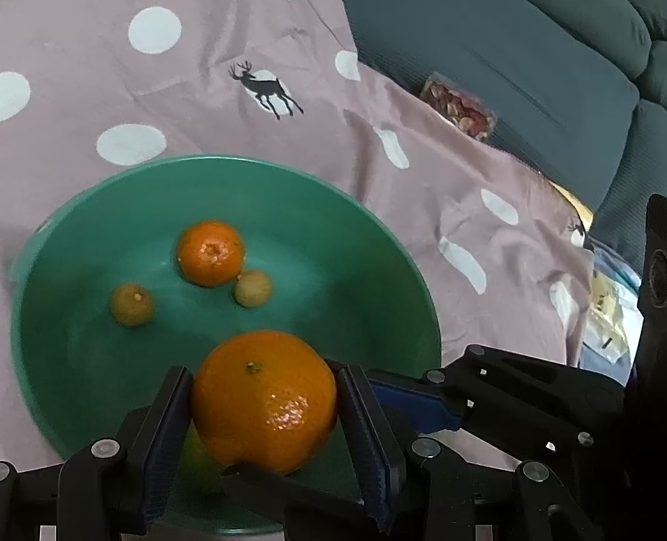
Question: For this image, determine the depth of the spot at (x=4, y=114). Tell me briefly.
Answer: 27.2 cm or so.

Question: What is the depth value of the large orange at pixel (x=264, y=402)? Tell me briefly.
Answer: Around 9.4 cm.

Question: What's the range from the camera to the dotted cloth at pixel (x=21, y=68)? Tell me briefly.
Answer: Approximately 28.3 cm.

